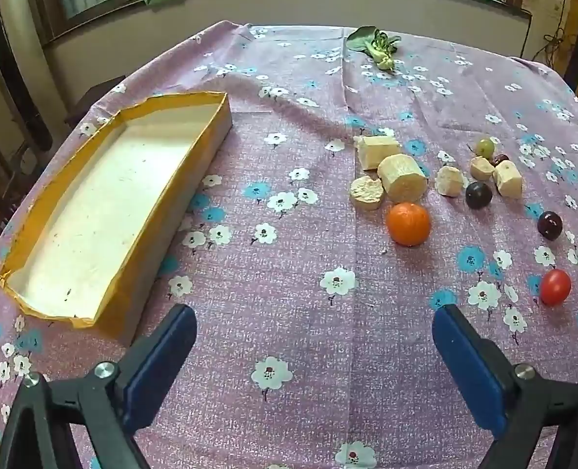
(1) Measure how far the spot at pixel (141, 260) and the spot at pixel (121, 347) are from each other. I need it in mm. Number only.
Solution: 73
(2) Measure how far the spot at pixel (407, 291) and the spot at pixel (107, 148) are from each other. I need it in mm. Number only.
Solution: 409
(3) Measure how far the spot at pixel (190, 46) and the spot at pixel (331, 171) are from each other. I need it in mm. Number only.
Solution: 471
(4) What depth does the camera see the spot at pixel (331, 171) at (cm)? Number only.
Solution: 29.0
